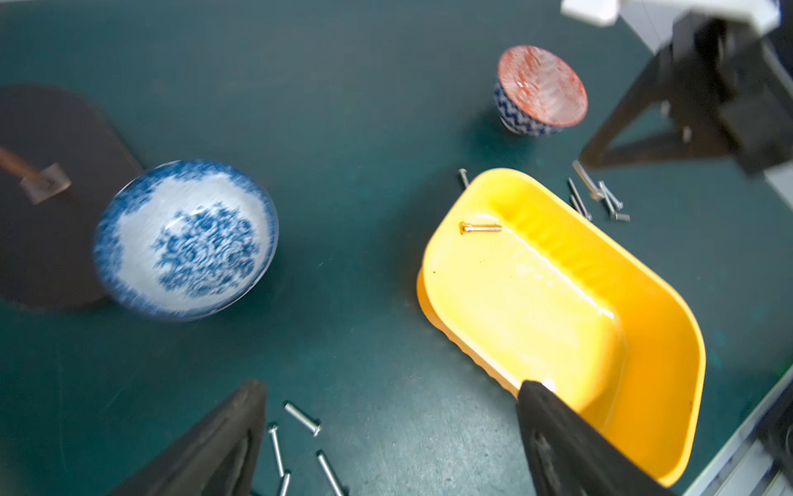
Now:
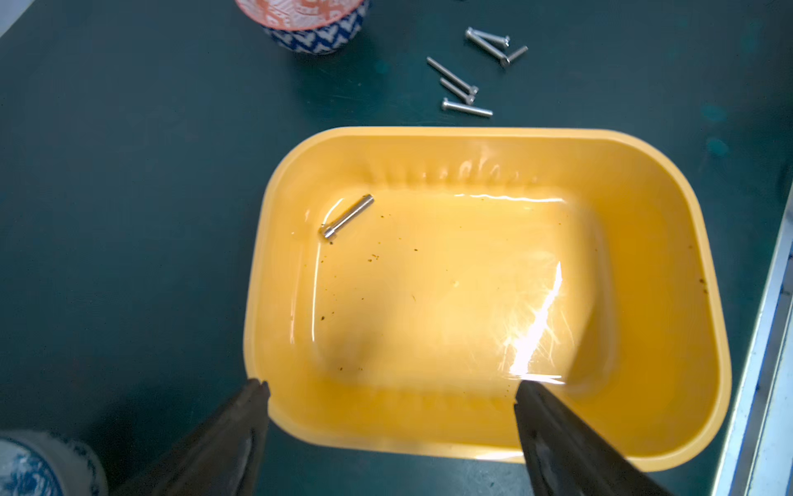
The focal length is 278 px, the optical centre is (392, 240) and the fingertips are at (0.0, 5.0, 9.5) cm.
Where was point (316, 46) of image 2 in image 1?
[521, 126]
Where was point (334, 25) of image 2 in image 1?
[543, 125]
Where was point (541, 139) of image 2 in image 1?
[635, 267]
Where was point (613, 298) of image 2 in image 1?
[615, 398]
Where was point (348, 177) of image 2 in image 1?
[499, 207]
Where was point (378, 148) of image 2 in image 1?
[537, 205]
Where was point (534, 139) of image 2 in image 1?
[631, 264]
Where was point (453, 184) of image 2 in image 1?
[554, 257]
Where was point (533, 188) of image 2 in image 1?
[599, 295]
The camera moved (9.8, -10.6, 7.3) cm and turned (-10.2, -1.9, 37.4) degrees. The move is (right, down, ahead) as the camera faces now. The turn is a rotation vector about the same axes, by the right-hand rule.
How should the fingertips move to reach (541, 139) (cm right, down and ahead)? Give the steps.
Match in image 1: (635, 267)
Lens distortion: small, but non-square pixels can throw off triangulation
Depth: about 16.8 cm
Right of the camera: about 9.0 cm
Down from the camera: about -5.7 cm
Offset = (right, down, depth) - fingertips = (9.0, -5.7, 16.8) - (0.0, 5.0, 9.5) = (9.0, -10.7, 7.3) cm
Between the fingers? no
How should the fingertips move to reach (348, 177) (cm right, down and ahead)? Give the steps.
Match in image 1: (499, 207)
Lens distortion: small
Without the rotation = (499, 207) rotated by (10.2, 1.9, -37.4) degrees = (454, 91)
Disparity in x = 454 - 348 = 106 px
Pixels from centre = 454 - 392 = 62 px
Depth = (focal length * move right - pixels from centre * move ahead) / disparity = (278 * 9.8 - 62 * 7.3) / 106 = (2724.4 - 452.6) / 106 = 2271.8 / 106 = 21.4 cm
Right of the camera: about -3.4 cm
Down from the camera: about -4.5 cm
Offset = (right, down, depth) - fingertips = (-3.4, -4.5, 21.4) - (0.0, 5.0, 9.5) = (-3.4, -9.5, 11.9) cm
Between the fingers? no
